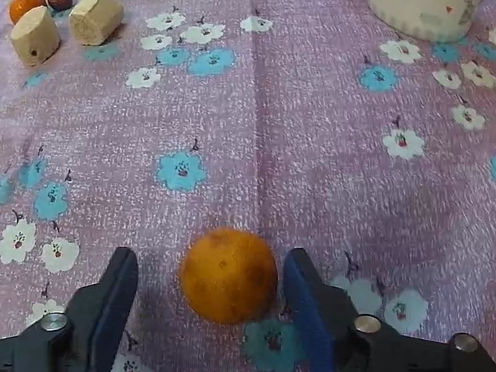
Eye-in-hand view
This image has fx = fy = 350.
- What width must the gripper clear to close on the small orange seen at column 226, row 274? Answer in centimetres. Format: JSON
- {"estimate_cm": 3.1}
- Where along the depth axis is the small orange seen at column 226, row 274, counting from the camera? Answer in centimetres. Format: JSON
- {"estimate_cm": 10.2}
